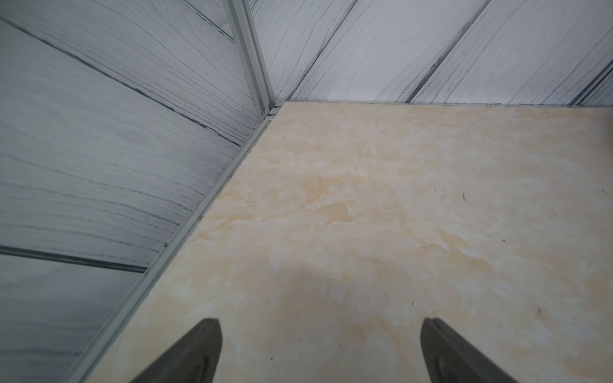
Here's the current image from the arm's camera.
Depth reading at the spot at (105, 312)?
A. 6.5 inches B. 12.7 inches C. 9.1 inches

C

How far does the spot at (416, 289) lie from the point of view of this shot?
A. 11.9 inches B. 6.8 inches

B

What's the straight distance from the spot at (419, 48) over to the spot at (247, 56)?
A. 10.8 inches B. 43.4 inches C. 21.7 inches

A

Pick the farther one: the spot at (419, 48) or the spot at (68, 221).
A. the spot at (68, 221) B. the spot at (419, 48)

B

